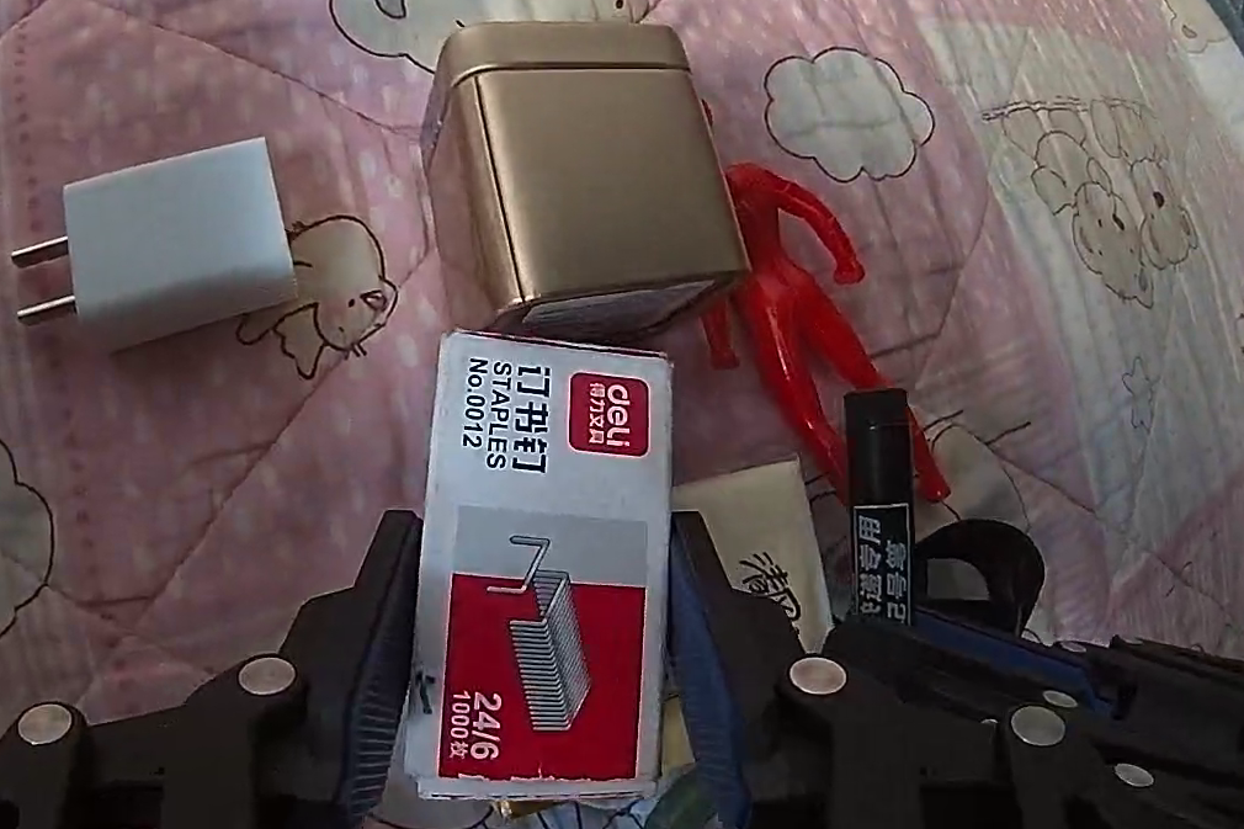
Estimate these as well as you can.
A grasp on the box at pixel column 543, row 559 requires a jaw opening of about 0.04 meters.
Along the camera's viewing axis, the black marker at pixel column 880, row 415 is 0.14 meters out.
